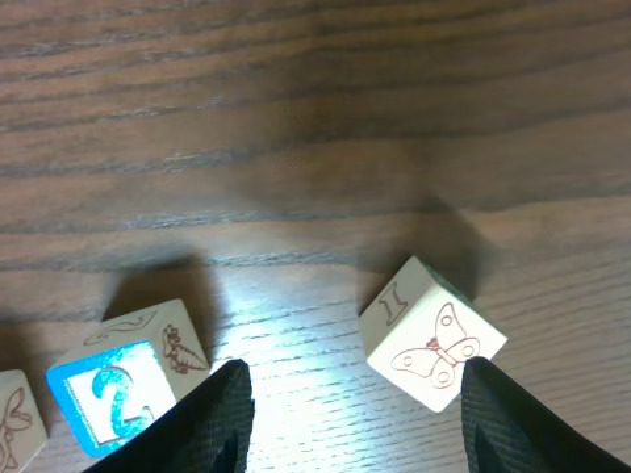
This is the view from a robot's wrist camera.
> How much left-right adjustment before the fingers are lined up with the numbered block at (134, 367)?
left 2.3 in
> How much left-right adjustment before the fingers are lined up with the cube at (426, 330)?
right 0.8 in
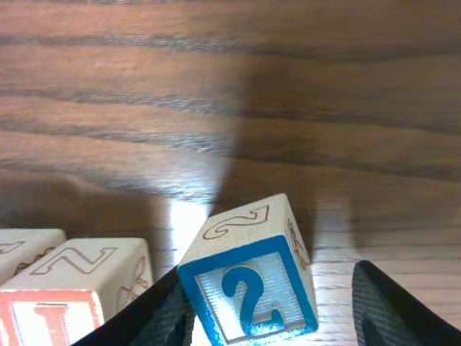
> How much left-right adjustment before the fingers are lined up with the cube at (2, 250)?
left 3.3 in
